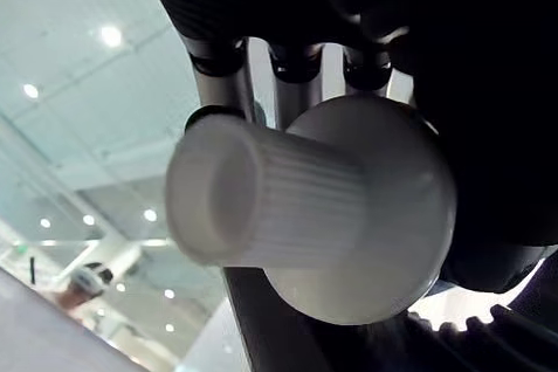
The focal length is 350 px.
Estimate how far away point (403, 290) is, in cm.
7.1
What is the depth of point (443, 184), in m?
0.065
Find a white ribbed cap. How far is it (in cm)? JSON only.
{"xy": [260, 198], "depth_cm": 5.2}
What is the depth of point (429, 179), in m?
0.066
